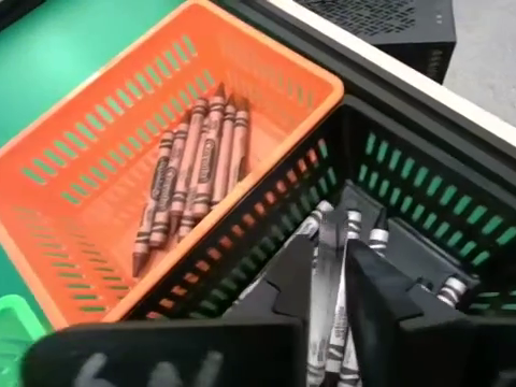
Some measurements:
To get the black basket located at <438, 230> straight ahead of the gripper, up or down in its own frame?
down

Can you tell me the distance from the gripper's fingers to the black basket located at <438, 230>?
8.6 centimeters

